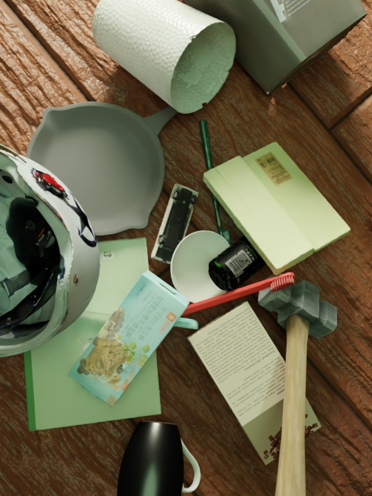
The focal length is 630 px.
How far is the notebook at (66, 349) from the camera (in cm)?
88.5
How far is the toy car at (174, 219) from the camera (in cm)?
90.5
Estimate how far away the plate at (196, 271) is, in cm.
89.9
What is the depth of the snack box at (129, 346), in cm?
84.5
